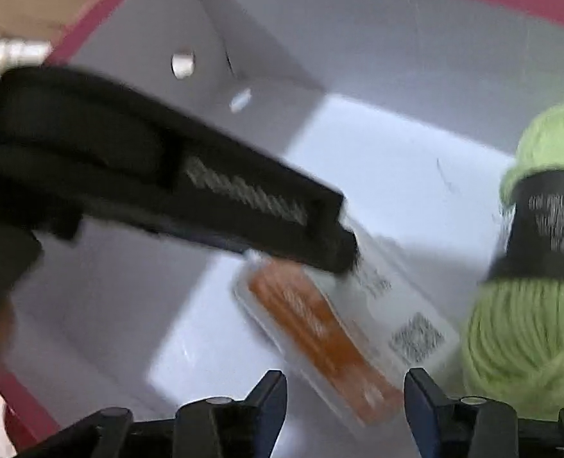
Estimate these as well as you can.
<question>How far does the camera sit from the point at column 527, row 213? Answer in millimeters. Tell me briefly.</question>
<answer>About 147 mm.</answer>
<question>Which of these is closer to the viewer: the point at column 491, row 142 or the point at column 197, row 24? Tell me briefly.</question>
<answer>That would be the point at column 491, row 142.</answer>
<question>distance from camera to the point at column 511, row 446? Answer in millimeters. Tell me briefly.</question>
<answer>Depth: 68 mm.</answer>
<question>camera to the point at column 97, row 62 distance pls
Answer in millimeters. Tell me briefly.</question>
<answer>The camera is 221 mm from the point at column 97, row 62.</answer>
